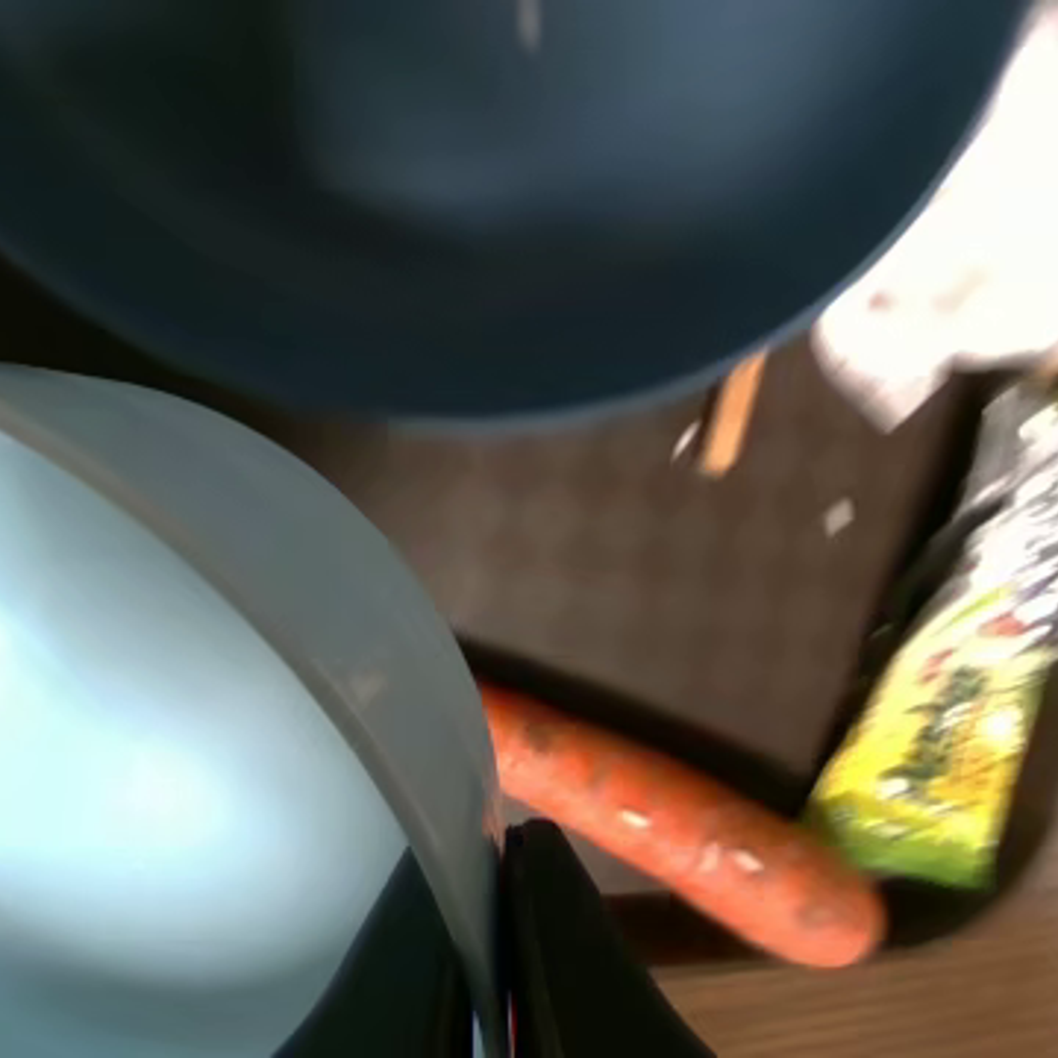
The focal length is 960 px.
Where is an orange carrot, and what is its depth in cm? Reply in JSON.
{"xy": [739, 862], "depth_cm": 21.0}
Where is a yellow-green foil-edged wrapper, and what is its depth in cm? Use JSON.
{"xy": [909, 806], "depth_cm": 24.4}
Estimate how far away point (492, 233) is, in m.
0.182
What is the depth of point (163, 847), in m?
0.131
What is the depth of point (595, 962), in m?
0.065
